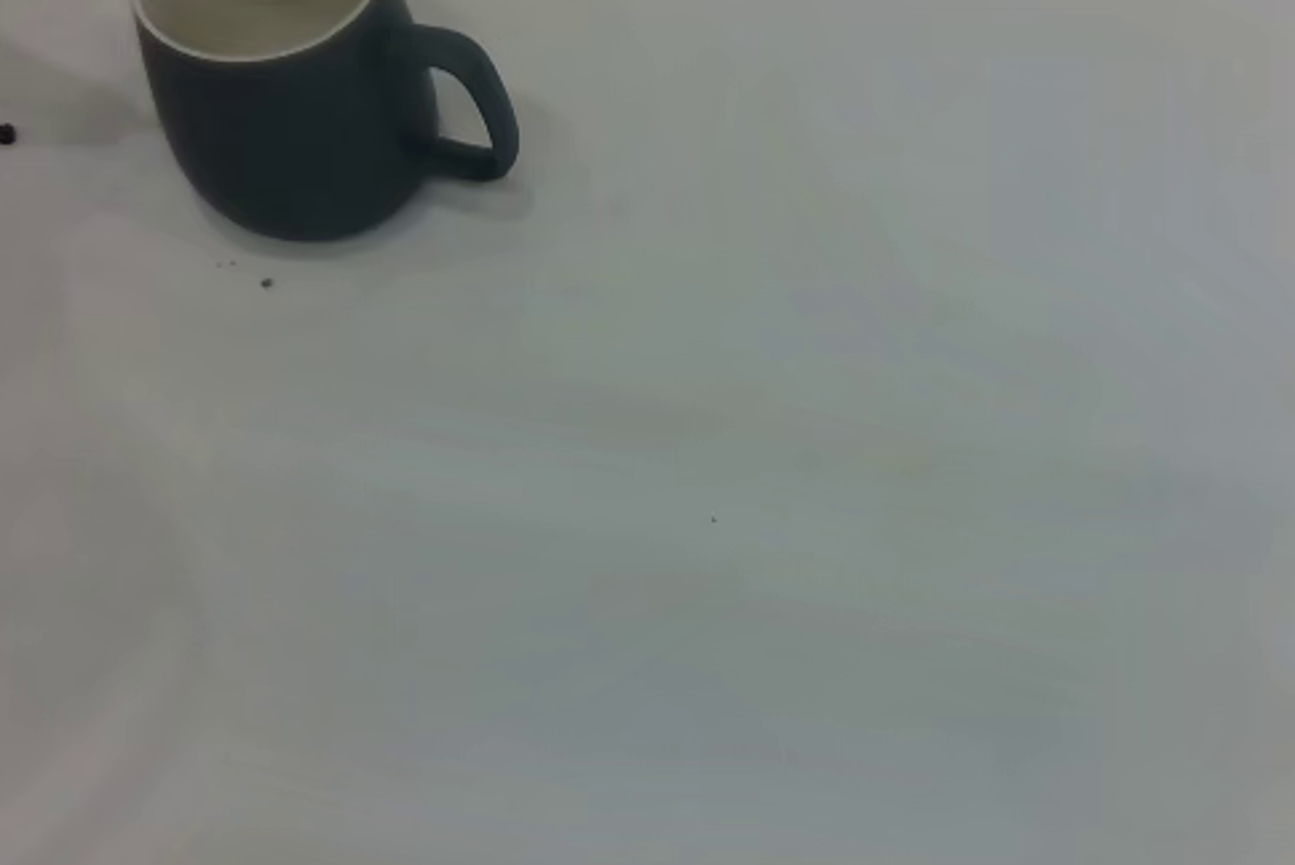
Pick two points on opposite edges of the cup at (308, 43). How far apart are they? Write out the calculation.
Physical size ≈ 9.0 cm
Edges: (156, 105), (406, 4)
Size in the image = √((406 − 156)² + (105 − 4)²) = 270 px
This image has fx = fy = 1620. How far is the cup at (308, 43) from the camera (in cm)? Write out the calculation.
Distance from the camera = focal length × physical size / size in the image = 1620 × 9.0 / 270 = 54.0 cm
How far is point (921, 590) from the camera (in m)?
0.52
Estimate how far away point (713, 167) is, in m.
0.60
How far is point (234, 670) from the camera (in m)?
0.51
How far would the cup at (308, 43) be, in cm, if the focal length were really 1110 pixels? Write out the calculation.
Distance from the camera = focal length × physical size / size in the image = 1110 × 9.0 / 270 = 37.0 cm
